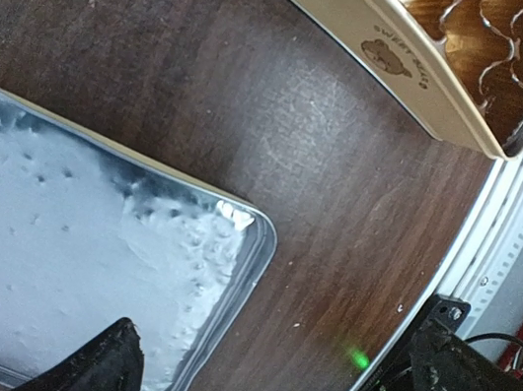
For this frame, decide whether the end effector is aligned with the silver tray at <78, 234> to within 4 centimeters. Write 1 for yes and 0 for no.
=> 0
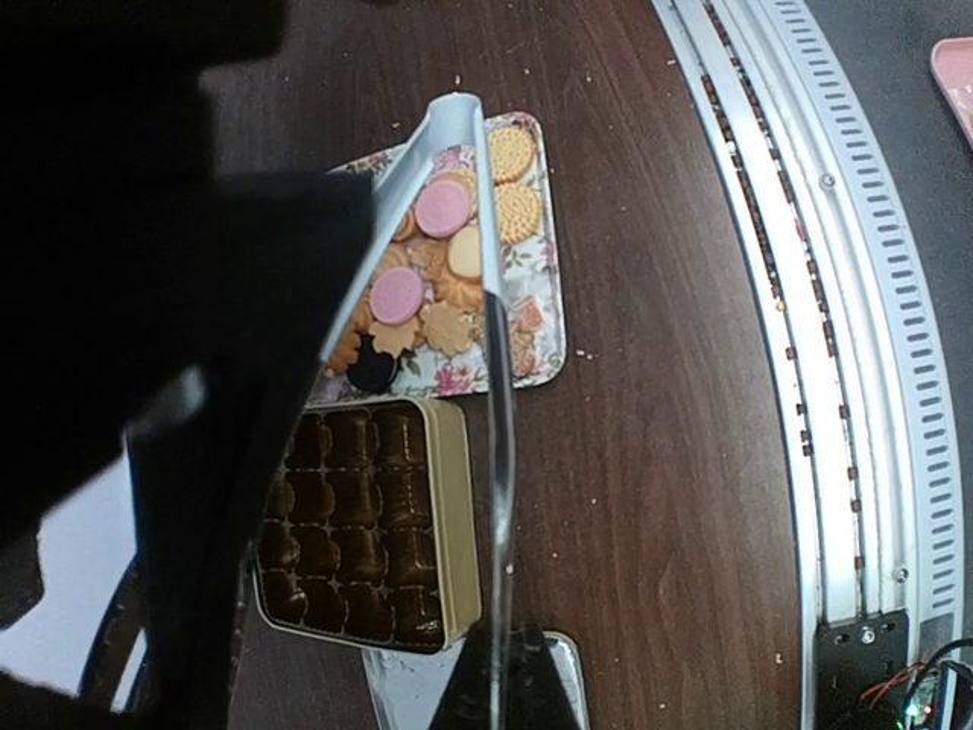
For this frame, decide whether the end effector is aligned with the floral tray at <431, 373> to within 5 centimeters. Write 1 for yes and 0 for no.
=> 0
